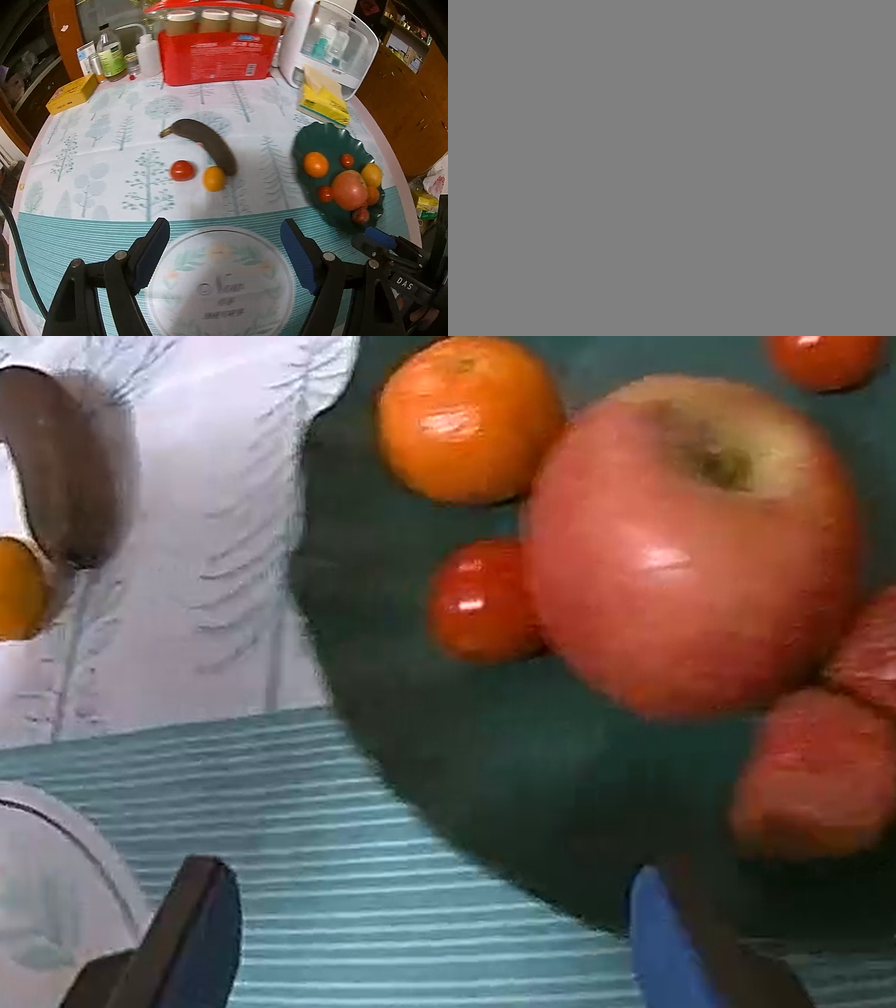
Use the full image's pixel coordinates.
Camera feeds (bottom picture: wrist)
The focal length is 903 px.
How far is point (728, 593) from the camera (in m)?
0.145
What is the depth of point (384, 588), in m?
0.216
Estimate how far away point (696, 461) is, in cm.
15.0
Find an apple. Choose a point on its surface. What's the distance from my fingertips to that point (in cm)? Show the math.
Where the fingertips would meet: at (442, 889), depth ~ 12.9 cm
Apple: at (691, 542), depth ~ 14.7 cm
Forward = object depth - fingertip depth = 14.7 - 12.9 = 1.8 cm
Right of the fingertips ~ 4.2 cm
Down from the fingertips ~ -5.3 cm
Distance = sqrt(forward**2 + right**2 + down**2) = sqrt(1.8**2 + 4.2**2 + (-5.3)**2) = 7.0 cm
